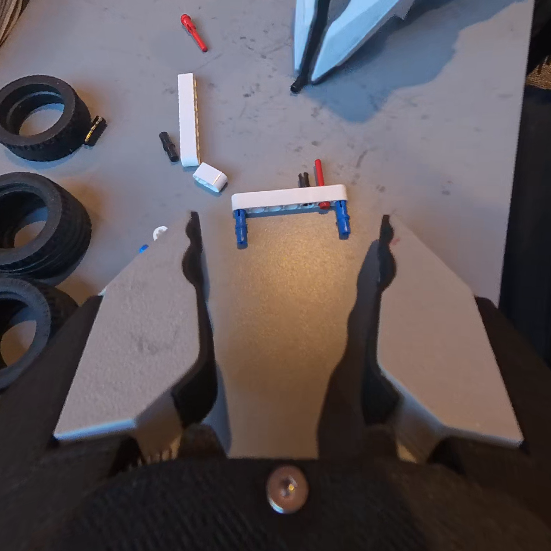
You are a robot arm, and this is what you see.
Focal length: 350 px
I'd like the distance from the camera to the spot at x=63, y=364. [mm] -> Around 76 millimeters.
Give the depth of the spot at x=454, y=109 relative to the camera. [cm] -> 17.6 centimeters.
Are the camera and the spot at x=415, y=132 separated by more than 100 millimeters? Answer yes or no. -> yes
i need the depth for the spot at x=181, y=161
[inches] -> 6.9 inches.
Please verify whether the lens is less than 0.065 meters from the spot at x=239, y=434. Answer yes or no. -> no
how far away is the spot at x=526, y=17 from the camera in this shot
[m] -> It's about 0.190 meters away.
